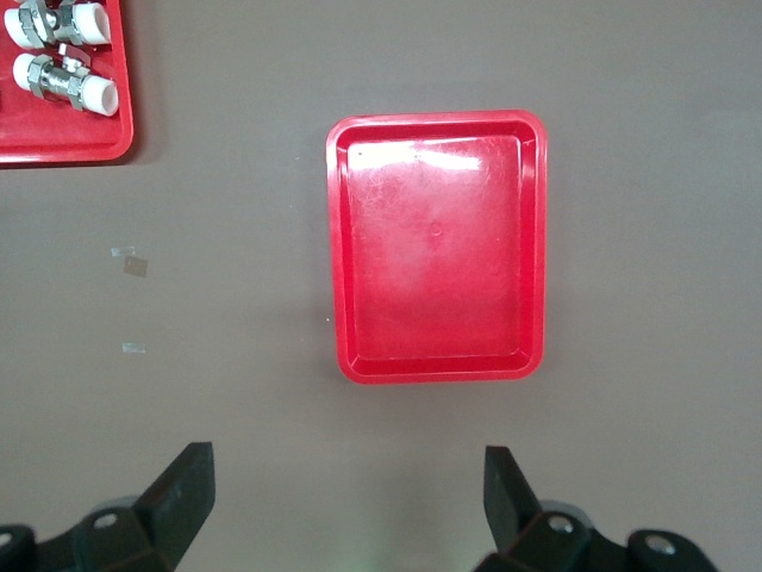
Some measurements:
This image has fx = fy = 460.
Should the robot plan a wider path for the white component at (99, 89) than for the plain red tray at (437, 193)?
no

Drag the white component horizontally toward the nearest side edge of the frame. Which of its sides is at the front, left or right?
left

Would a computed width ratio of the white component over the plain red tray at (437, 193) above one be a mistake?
yes

